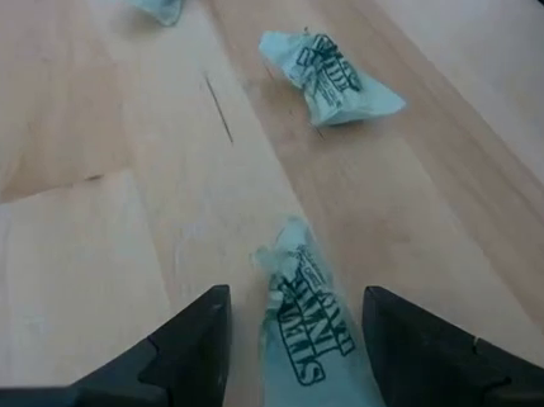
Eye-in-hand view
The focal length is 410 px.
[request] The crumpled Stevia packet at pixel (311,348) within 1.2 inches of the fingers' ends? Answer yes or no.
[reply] yes
